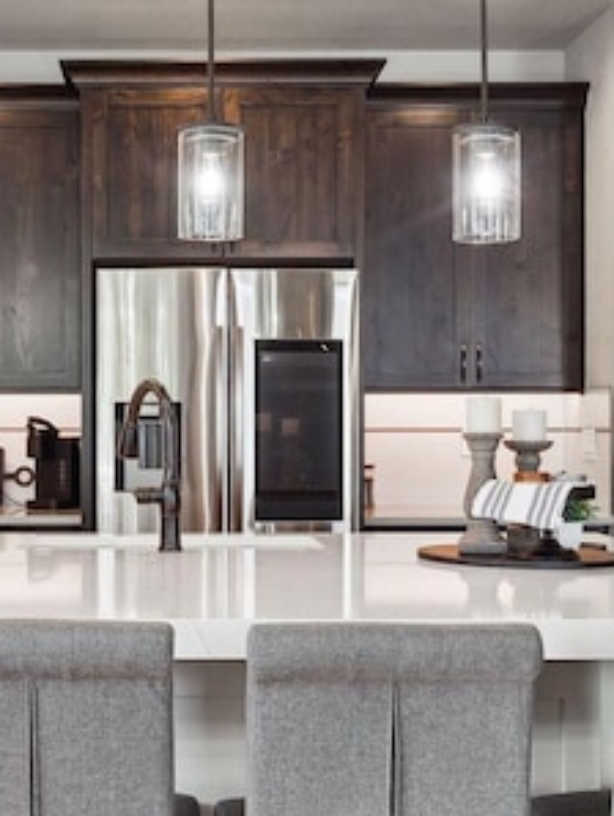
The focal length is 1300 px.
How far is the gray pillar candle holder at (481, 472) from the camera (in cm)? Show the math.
Edge pixels: (481, 431), (481, 557)
Actual size ≈ 26.8 cm
Size in the image = 557 - 431 = 126 px
Depth = focal length · actual size / size in the image = 1300 · 26.8 / 126 = 276.5 cm
